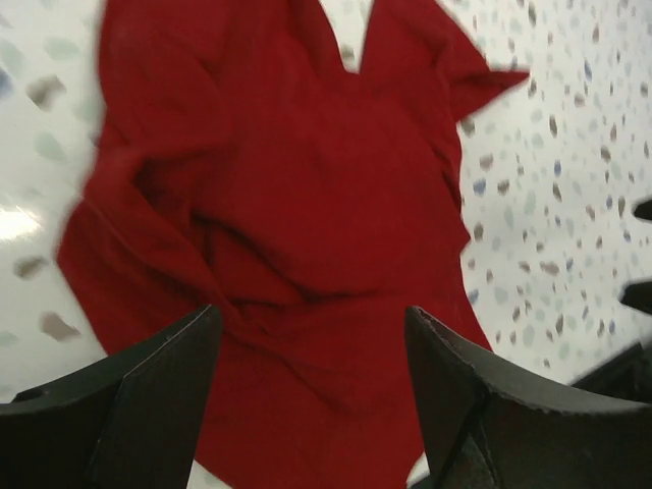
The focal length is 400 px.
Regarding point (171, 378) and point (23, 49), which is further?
point (23, 49)

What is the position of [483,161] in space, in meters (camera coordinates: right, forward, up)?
(0.141, 0.371, 0.081)

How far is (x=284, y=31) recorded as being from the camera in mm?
283

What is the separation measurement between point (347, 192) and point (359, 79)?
0.099m

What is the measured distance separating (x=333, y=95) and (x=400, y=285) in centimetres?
14.8

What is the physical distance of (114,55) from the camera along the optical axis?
0.738 ft

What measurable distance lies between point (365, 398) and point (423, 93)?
225 mm

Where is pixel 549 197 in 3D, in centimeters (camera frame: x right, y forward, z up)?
(22.7, 41.3, 5.3)

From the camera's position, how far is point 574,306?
16.61 inches

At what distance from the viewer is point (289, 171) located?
25.1 cm

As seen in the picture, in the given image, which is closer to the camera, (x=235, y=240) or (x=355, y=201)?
(x=235, y=240)

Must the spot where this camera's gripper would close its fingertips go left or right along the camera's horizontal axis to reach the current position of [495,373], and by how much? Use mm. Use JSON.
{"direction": "right", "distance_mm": 43}

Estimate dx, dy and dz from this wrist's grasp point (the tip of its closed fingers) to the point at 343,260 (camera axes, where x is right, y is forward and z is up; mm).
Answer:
(16, 114, 16)

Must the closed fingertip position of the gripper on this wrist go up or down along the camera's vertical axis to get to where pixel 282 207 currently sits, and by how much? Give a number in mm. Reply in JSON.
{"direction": "up", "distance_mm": 49}

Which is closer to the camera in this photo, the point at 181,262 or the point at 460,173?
the point at 181,262

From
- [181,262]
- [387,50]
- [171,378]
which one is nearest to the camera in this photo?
[171,378]

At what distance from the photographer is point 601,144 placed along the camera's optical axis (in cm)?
46.1

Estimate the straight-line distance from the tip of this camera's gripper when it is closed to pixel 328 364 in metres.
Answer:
0.116

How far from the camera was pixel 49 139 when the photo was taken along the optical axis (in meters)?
0.218

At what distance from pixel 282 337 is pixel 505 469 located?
19.4 cm

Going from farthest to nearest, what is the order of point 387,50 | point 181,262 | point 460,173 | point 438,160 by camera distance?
point 460,173 > point 387,50 > point 438,160 > point 181,262

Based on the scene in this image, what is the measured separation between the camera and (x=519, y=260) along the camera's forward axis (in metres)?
0.386

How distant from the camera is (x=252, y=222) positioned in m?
0.239

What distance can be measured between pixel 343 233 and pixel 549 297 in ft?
0.861

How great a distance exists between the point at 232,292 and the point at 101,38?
0.548ft

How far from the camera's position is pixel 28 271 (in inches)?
8.27

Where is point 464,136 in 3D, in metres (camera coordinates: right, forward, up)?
(0.120, 0.360, 0.102)
